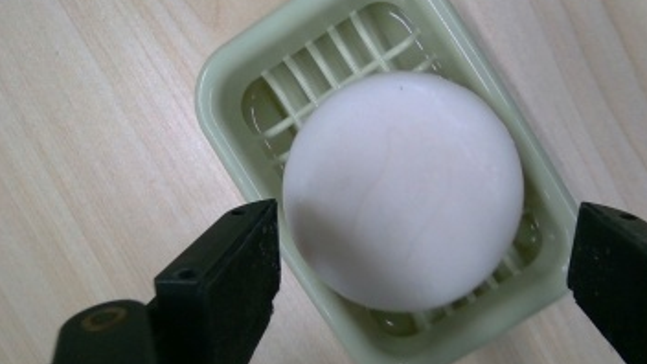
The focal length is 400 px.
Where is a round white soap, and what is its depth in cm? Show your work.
Pixel: (403, 181)
Endpoints: (283, 191), (522, 191)
Span in pixels = 522 - 283 = 239 px
Actual span ≈ 6.2 cm
Distance = focal length × actual span / span in pixels = 400 × 6.2 / 239 = 10.4 cm
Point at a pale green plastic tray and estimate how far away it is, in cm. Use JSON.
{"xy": [370, 22], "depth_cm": 13.7}
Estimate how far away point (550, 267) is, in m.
0.13
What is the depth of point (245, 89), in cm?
13.4
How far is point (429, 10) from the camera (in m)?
0.12
